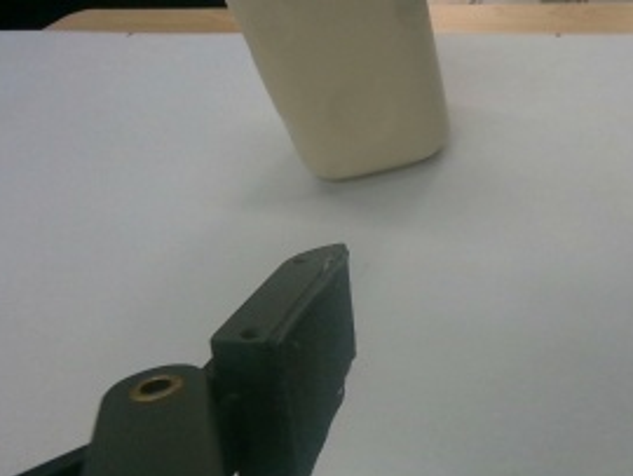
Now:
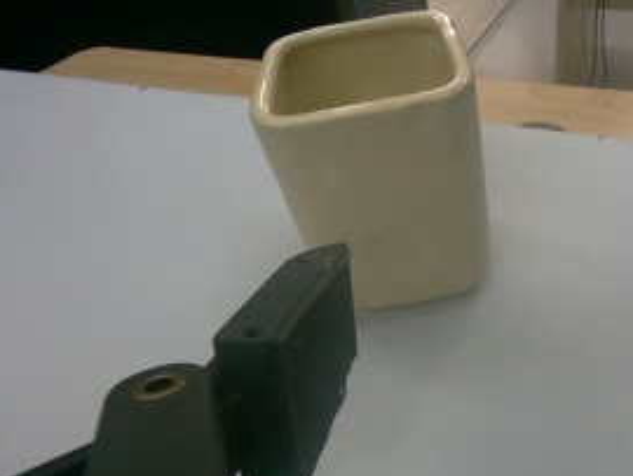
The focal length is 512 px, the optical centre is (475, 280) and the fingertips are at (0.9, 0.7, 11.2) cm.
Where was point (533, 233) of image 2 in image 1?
[492, 113]
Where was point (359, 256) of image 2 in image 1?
[321, 121]
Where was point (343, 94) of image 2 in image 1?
out of view
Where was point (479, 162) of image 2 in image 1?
[425, 19]
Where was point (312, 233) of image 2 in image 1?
[284, 105]
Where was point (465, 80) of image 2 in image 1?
out of view
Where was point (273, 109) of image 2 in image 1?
out of view
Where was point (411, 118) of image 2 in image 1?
out of view
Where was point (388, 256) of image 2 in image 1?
[348, 120]
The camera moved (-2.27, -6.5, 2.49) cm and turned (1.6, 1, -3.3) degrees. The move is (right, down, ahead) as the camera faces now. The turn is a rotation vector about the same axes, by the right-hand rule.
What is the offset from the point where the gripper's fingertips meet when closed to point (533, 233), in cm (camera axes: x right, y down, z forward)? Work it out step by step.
In image 1: (492, 113)
Lens distortion: small
Corrected for the turn = (492, 113) rotated by (-1.6, -1, 3.3) degrees = (492, 130)
Parallax in y = 130 - 233 = -103 px
Pixels from centre = 130 - 280 = -150 px
Depth = (focal length * move down - pixels from centre * move ahead) / parallax = (512 * (-6.5) - (-150) * 2.49) / (-103) = (-3328 - (-373.5)) / (-103) = -2954.5 / (-103) = 28.7 cm
Right of the camera = (x - centre x) * depth / focal length = (533 - 475) * 28.7 / 512 = 3.3 cm
Down from the camera = (y - centre y) * depth / focal length = (233 - 280) * 28.7 / 512 = -2.6 cm
From the fingertips = (right, down, depth) - fingertips = (3.3, -2.6, 28.7) - (0.9, 0.7, 11.2) = (2.4, -3.3, 17.5) cm
Between the fingers? no
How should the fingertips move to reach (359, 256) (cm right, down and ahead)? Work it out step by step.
In image 1: (321, 121)
Lens distortion: small
Corrected for the turn = (321, 121) rotated by (-1.6, -1, 3.3) degrees = (322, 127)
Parallax in y = 127 - 256 = -129 px
Pixels from centre = 127 - 280 = -153 px
Depth = (focal length * move down - pixels from centre * move ahead) / parallax = (512 * (-6.5) - (-153) * 2.49) / (-129) = (-3328 - (-380.97)) / (-129) = -2947.03 / (-129) = 22.8 cm
Right of the camera = (x - centre x) * depth / focal length = (359 - 475) * 22.8 / 512 = -5.2 cm
Down from the camera = (y - centre y) * depth / focal length = (256 - 280) * 22.8 / 512 = -1.1 cm
From the fingertips = (right, down, depth) - fingertips = (-5.2, -1.1, 22.8) - (0.9, 0.7, 11.2) = (-6.1, -1.8, 11.6) cm
Between the fingers? no
